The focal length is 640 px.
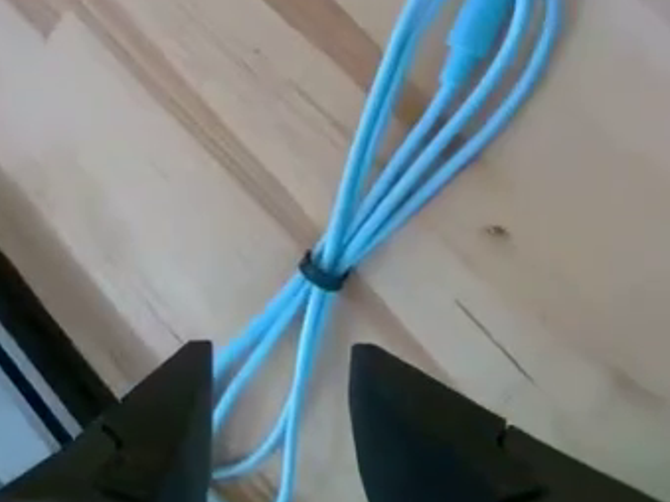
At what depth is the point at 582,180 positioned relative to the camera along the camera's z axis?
153mm

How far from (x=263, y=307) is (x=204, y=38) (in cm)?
7.7

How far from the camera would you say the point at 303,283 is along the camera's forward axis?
0.580 ft

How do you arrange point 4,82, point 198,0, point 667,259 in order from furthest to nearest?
point 4,82 > point 198,0 > point 667,259

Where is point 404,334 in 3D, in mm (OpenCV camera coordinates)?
(18, 22, 174)

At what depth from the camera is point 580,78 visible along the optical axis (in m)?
0.149

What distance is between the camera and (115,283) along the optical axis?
0.658 ft

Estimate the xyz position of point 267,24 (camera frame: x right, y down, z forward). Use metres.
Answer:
(-0.018, -0.059, 0.167)

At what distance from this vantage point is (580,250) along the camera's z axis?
15.6cm

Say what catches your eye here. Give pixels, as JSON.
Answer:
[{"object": "blue cable", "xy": [380, 228]}]

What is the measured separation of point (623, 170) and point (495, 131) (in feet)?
0.093

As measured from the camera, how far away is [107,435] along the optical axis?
6.7cm

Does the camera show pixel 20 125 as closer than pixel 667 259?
No

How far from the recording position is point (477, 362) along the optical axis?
0.169 metres

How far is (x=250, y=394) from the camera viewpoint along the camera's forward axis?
19.3 cm

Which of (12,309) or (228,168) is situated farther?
(12,309)

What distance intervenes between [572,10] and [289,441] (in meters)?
0.132
